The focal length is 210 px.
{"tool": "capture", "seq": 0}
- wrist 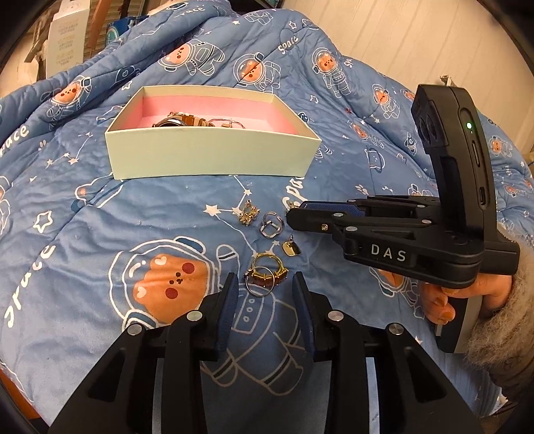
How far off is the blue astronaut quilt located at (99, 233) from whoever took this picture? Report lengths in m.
It's about 0.107 m away.
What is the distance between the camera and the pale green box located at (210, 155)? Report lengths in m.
Roughly 0.165 m.
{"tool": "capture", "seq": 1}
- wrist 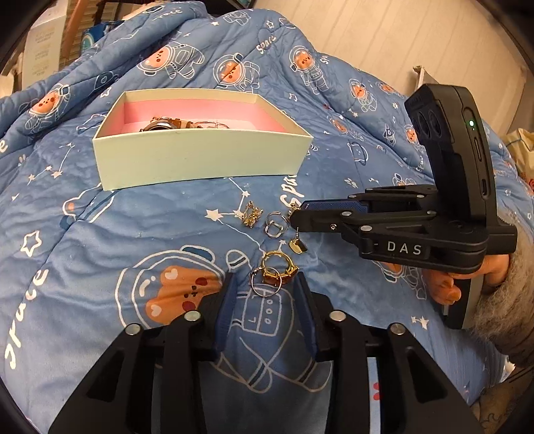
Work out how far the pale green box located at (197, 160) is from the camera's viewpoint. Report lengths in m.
The depth is 0.157 m.
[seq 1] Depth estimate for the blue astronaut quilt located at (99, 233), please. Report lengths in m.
About 0.103 m.
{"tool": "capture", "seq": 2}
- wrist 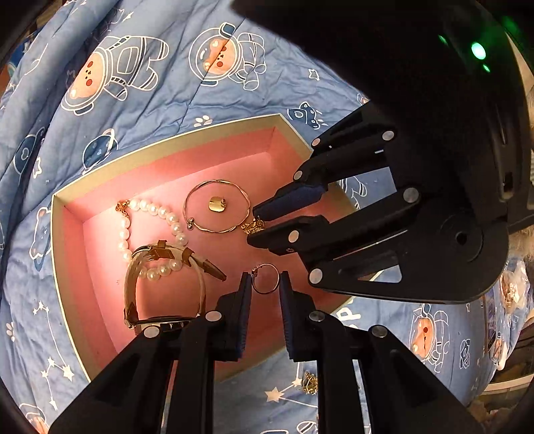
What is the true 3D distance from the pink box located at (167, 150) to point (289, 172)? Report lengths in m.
It comes to 0.107 m.
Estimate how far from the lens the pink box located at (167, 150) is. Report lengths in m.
The camera is 0.131 m from the pink box located at (167, 150).
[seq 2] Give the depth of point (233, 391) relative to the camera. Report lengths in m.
It's 0.107 m away.
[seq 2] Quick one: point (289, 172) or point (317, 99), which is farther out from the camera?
The more distant is point (317, 99).
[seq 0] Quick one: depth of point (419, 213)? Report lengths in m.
0.116 m from the camera.
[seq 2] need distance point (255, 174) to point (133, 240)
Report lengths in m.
Somewhere around 0.121 m.
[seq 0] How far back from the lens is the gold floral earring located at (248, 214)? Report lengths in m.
Its depth is about 0.162 m.
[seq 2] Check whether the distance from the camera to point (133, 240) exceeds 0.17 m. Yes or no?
no
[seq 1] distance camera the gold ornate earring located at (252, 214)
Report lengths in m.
Around 0.161 m.
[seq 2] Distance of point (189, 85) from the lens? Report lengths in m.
Point (189, 85) sits about 0.174 m away.
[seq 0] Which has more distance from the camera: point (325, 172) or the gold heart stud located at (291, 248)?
Farther: point (325, 172)
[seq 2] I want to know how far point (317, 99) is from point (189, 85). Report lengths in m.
About 0.185 m.
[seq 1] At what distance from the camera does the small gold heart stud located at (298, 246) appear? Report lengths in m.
It's about 0.155 m away.
